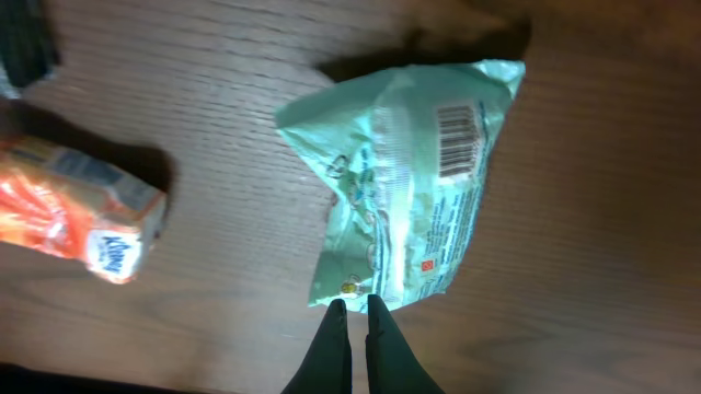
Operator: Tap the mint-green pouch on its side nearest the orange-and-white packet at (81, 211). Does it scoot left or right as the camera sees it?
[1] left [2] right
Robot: [2] right
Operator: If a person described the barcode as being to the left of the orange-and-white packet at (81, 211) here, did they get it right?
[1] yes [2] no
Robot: [2] no
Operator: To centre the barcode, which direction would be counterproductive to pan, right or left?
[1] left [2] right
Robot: [1] left
